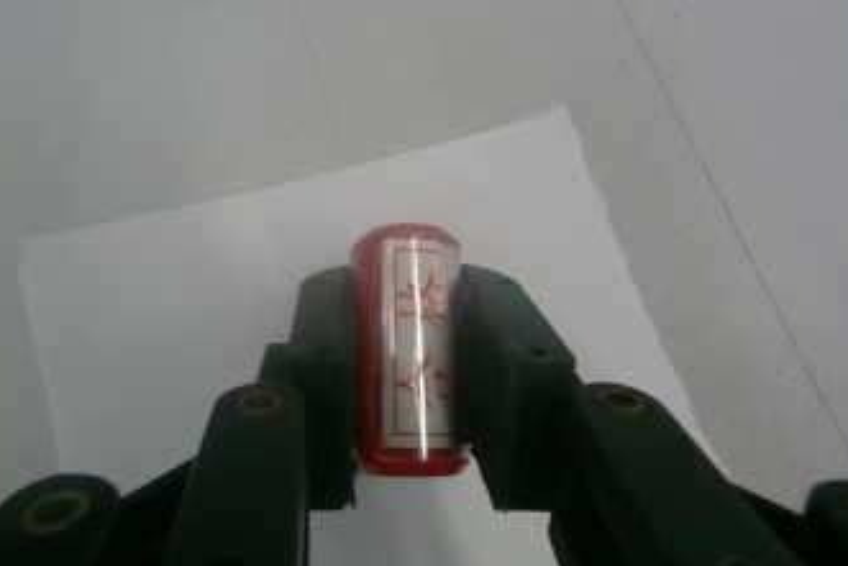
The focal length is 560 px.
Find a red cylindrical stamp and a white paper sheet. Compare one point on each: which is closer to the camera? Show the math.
Red cylindrical stamp: pixel (406, 265), depth: about 9.5 cm
White paper sheet: pixel (162, 290), depth: about 13.5 cm
Comparison: 9.5 < 13.5
Closer to the camera: red cylindrical stamp
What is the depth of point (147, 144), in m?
0.145
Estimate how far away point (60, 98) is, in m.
0.148
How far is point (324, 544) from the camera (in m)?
0.121
